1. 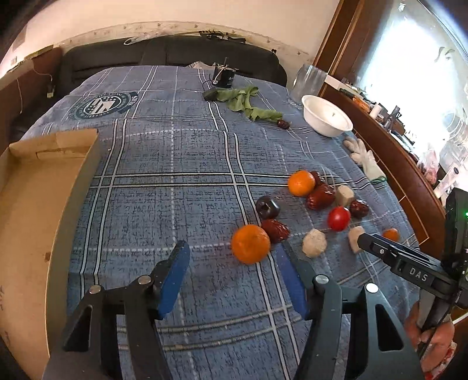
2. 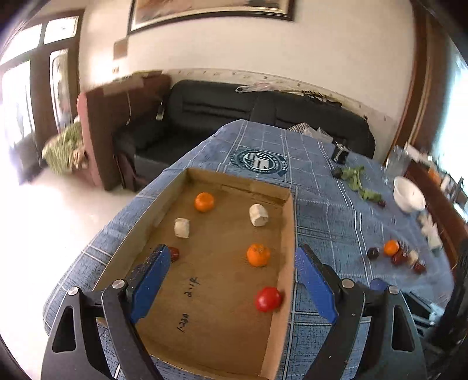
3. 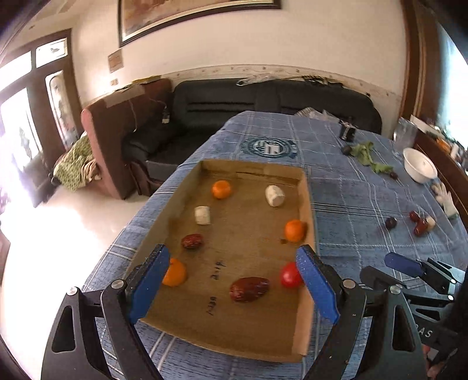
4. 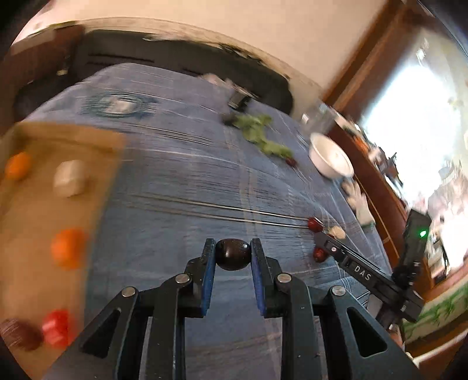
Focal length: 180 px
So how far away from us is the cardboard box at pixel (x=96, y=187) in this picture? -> About 5.9 inches.
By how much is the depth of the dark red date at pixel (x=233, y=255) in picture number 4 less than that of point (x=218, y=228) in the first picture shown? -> 2.3 inches.
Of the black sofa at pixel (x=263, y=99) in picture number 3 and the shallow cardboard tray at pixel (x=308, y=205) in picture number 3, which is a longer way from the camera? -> The black sofa.
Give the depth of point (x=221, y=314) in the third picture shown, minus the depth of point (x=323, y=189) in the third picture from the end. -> -9.2 inches.
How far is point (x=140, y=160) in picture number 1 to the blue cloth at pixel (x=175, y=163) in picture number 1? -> About 1.8 inches.
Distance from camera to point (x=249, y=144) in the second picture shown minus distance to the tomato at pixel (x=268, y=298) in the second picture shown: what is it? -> About 14.3 inches.
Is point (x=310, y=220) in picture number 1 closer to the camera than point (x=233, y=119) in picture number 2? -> Yes.
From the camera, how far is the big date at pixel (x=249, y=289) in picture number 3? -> About 6.8 inches.
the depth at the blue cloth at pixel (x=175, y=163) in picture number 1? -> About 8.0 inches.
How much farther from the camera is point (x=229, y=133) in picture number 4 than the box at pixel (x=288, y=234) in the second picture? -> 3.6 inches.
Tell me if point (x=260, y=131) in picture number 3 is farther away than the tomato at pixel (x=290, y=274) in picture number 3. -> Yes.
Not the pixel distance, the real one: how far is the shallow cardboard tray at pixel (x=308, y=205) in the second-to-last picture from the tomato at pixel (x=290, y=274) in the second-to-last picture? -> About 4.6 inches.
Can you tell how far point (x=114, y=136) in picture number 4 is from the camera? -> About 6.3 inches.
